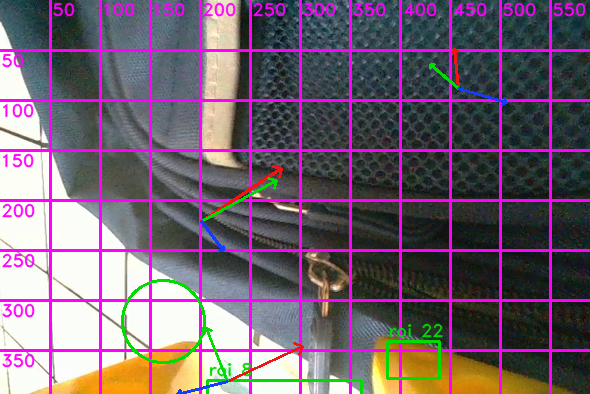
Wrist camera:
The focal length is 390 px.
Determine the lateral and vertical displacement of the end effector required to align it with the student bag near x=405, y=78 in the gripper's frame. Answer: Right: 2.3 centimeters, up: 6.4 centimeters.
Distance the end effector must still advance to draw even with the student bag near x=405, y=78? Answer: 1.0 centimeters.
